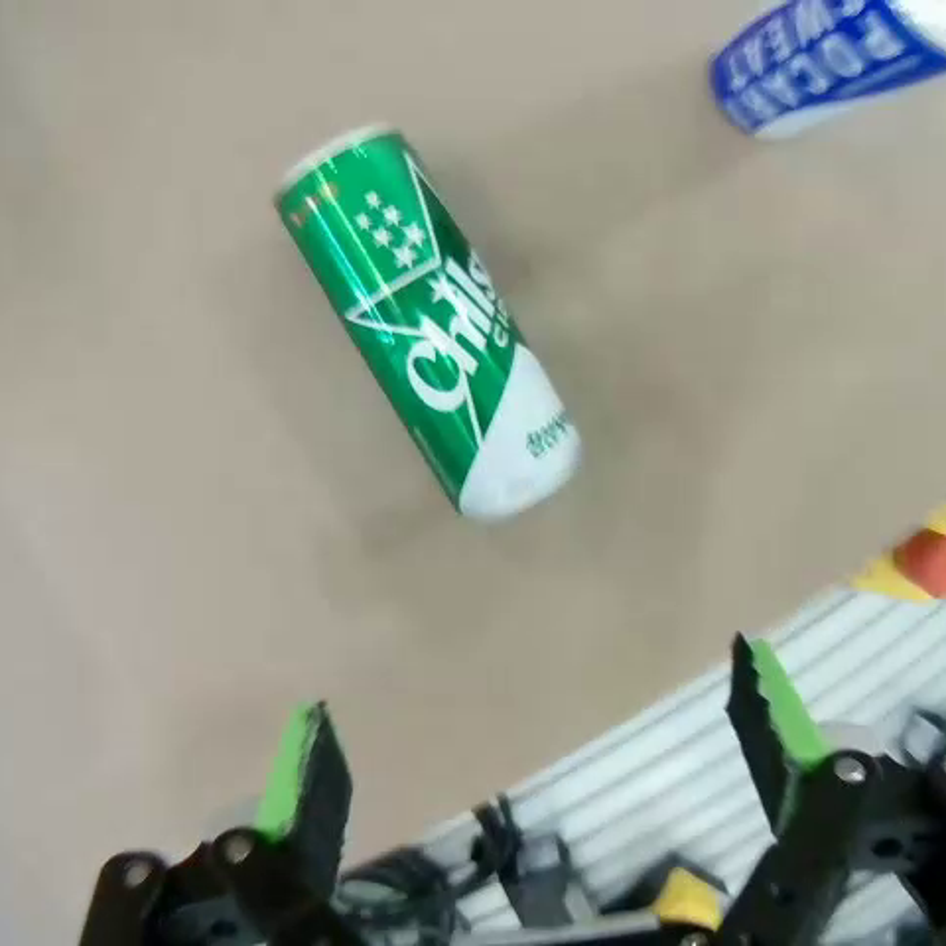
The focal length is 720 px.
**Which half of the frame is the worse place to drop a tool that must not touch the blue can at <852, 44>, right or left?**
Right.

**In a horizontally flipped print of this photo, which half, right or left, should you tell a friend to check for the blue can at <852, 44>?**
Left.

